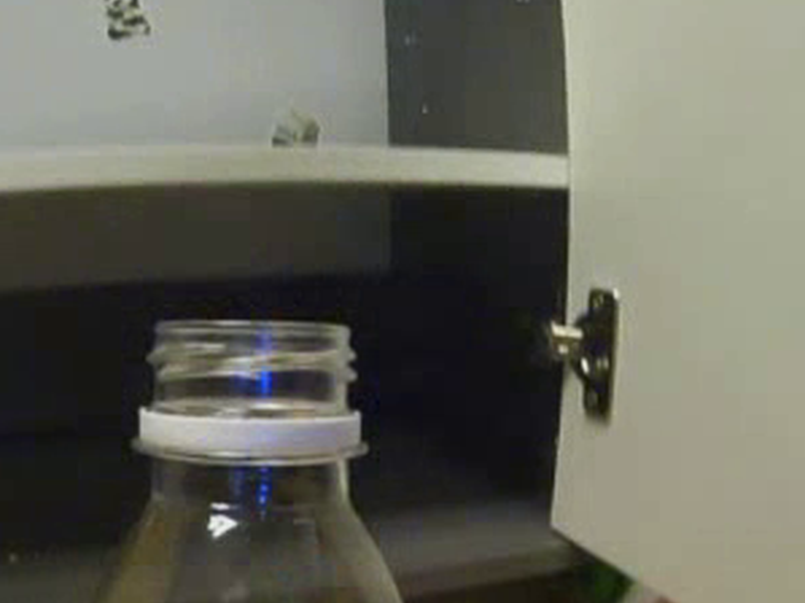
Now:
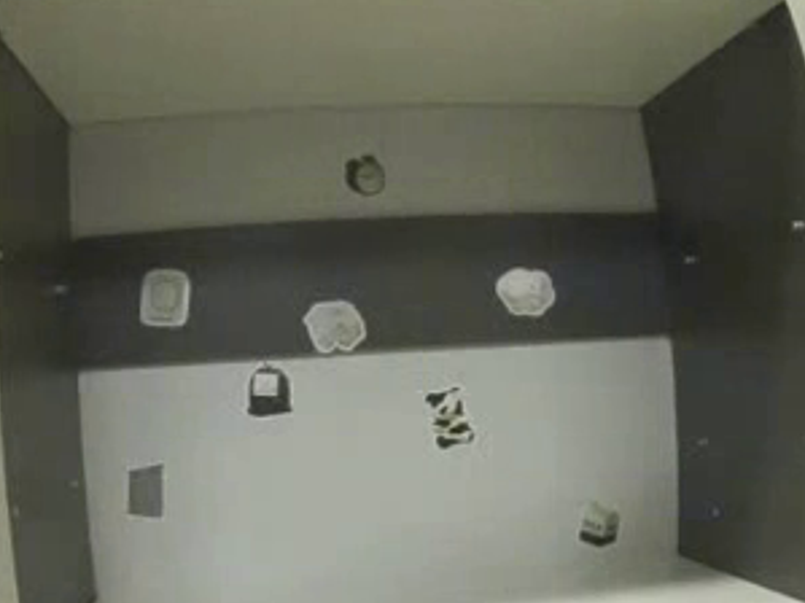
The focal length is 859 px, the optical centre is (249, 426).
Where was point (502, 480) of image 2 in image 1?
[181, 75]
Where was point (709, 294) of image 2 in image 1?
out of view
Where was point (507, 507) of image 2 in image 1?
[187, 101]
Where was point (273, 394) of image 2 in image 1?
out of view
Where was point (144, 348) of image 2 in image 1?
out of view
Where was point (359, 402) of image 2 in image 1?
out of view
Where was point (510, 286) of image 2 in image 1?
out of view
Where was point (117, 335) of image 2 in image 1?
out of view
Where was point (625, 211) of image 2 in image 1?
out of view
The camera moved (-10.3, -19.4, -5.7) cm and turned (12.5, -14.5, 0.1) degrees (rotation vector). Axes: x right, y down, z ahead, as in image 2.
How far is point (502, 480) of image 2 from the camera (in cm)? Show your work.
In image 1: (181, 75)
Lens distortion: too large to triangulate
Depth ≈ 67.7 cm
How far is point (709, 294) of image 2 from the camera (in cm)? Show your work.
In image 1: out of view, so can't triangulate
Depth ≈ 58.7 cm
